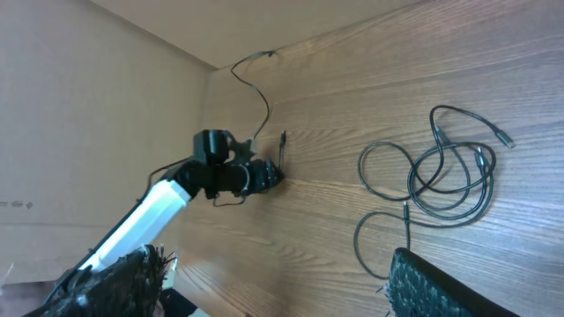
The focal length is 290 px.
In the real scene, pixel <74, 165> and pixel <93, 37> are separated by 379 millimeters, point to point.
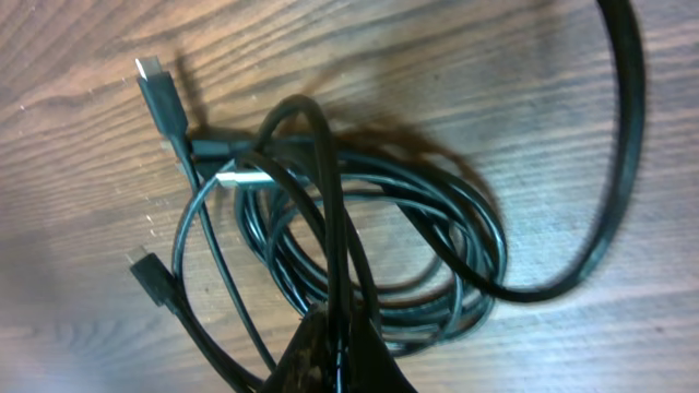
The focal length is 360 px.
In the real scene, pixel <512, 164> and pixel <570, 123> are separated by 23 millimeters, point to point.
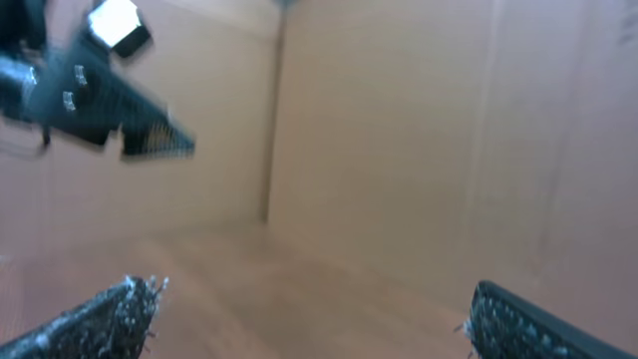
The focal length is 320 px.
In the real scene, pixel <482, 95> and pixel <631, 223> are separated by 308 millimeters, point to point.
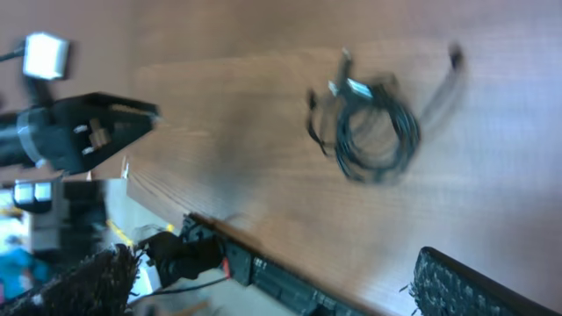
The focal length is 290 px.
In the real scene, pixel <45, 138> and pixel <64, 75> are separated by 70 millimeters, point to point.
